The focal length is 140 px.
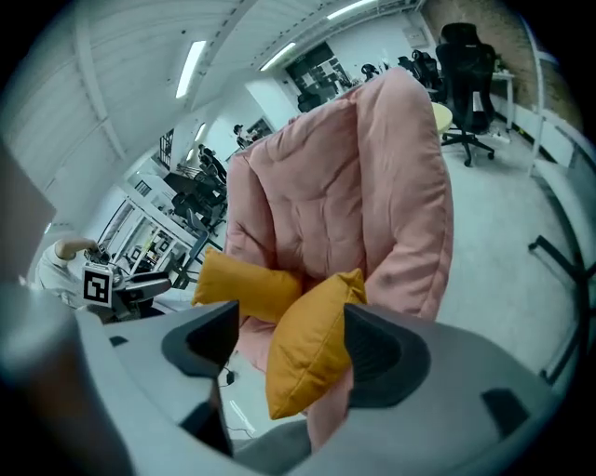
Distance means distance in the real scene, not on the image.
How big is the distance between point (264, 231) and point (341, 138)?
1.285 feet

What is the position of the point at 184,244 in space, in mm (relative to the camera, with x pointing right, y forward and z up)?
(-2250, 2529, -182)

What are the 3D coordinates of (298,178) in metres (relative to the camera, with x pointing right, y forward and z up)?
(0.018, 0.362, 0.156)

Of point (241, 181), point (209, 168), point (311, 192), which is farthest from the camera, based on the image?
point (209, 168)

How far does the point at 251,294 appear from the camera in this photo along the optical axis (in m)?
0.38

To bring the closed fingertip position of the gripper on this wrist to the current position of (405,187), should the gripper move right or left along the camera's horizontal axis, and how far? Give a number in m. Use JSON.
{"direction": "right", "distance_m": 0.161}

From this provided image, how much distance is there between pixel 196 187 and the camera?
2.53 metres

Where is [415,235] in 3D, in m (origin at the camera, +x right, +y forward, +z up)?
(0.160, 0.146, 0.001)

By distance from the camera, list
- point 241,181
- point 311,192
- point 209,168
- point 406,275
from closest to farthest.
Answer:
point 406,275
point 311,192
point 241,181
point 209,168

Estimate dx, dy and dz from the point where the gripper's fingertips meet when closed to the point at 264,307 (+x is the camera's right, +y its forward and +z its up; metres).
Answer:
(-0.073, 0.278, -0.157)

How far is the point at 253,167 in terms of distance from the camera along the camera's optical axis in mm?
434

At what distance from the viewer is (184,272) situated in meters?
1.38

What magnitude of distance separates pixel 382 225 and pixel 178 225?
3572mm

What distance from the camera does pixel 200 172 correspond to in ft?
8.35

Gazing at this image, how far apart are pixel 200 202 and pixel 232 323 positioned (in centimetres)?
315.1

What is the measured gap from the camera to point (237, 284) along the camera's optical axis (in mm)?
372

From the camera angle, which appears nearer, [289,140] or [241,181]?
[289,140]

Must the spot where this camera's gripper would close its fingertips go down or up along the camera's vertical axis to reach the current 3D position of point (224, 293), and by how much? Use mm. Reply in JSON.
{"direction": "down", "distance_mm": 109}

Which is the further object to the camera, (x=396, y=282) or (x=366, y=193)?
(x=366, y=193)

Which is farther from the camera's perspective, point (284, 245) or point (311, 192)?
point (284, 245)

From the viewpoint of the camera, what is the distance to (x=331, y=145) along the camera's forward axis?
0.27 m

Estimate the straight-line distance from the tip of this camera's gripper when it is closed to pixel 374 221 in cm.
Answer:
22.1

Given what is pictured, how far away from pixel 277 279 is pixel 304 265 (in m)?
0.12

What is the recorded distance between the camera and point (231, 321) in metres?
0.07

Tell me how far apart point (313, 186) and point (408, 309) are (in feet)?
1.07

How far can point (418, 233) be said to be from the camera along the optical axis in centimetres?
14.3

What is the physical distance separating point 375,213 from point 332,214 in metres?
0.14
